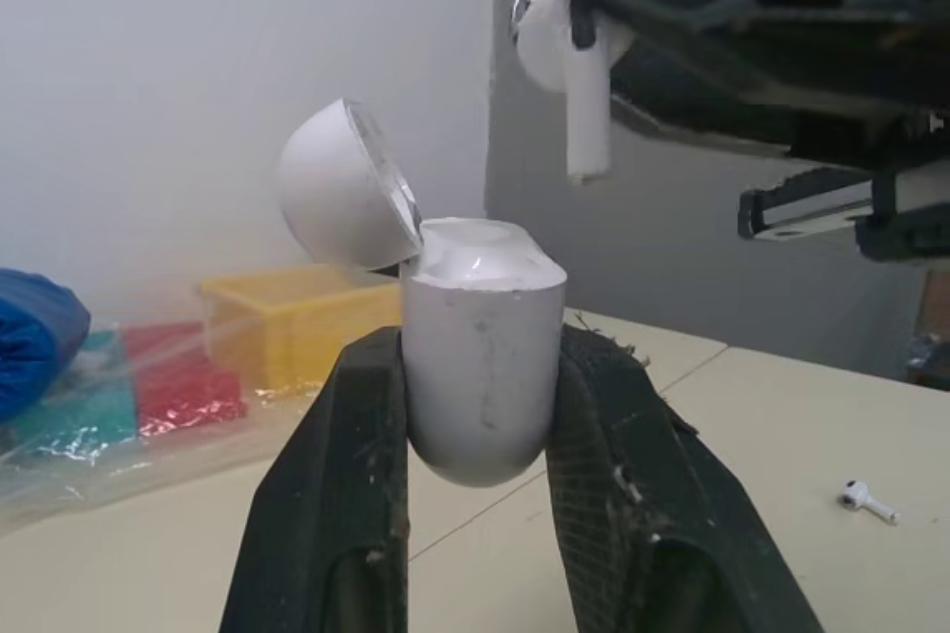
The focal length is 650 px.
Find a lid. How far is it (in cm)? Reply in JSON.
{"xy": [347, 202], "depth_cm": 7.4}
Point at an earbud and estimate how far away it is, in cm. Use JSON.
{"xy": [856, 496], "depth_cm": 35.9}
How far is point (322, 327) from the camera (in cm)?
53.4
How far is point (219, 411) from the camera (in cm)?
44.4
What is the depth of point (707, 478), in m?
0.06
